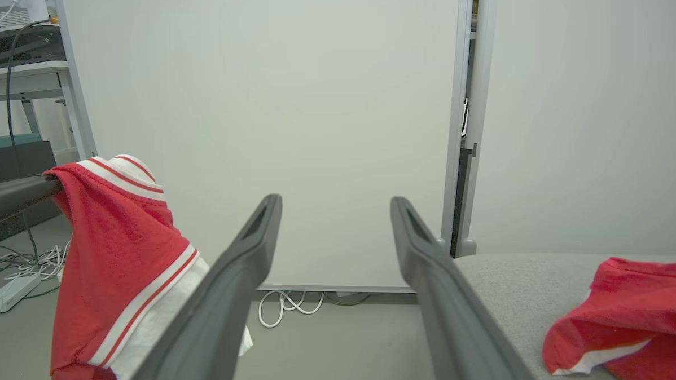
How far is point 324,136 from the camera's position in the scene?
695 millimetres

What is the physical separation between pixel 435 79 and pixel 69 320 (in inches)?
27.72

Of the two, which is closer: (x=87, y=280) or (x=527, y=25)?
(x=87, y=280)

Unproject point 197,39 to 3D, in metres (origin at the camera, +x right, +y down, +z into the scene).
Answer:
(-0.334, -0.358, 0.647)

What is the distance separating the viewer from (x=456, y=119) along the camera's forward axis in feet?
2.152

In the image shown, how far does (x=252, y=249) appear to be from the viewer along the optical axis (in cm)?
8.0

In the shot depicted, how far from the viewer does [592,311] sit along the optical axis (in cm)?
23.0

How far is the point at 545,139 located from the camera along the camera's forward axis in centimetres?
64.5

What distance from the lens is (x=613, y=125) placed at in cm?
61.7

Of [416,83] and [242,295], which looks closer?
[242,295]

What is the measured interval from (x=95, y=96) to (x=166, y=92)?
8.39 inches

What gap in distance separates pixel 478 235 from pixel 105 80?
106.9cm

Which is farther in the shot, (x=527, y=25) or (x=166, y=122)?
(x=166, y=122)

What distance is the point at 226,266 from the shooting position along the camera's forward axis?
0.243ft

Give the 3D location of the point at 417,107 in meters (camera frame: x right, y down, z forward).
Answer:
(0.189, -0.195, 0.654)

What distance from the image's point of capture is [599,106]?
1.993 ft

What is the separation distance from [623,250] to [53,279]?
1.930m
